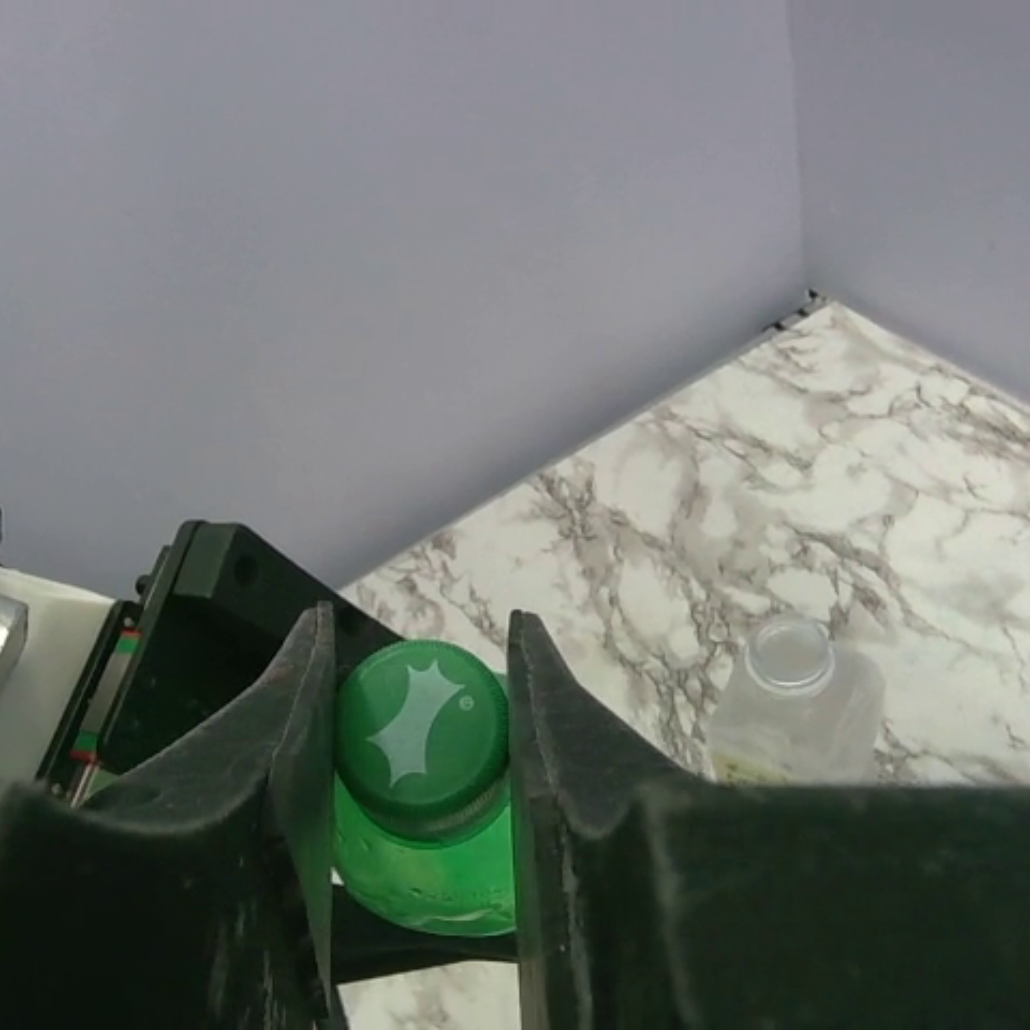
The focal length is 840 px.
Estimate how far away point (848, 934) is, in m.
0.03
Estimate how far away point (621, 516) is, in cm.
78.0
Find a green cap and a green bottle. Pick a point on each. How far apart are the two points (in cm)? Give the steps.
Green cap: at (419, 707), depth ~ 13.4 cm
Green bottle: at (425, 820), depth ~ 12.9 cm
Offset across the image ~ 1.7 cm
Depth offset = 13.4 - 12.9 = 0.5 cm
Distance = sqrt(offset across the image**2 + depth offset**2) = sqrt(1.7**2 + 0.5**2) = 1.8 cm
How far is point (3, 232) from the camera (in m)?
0.56
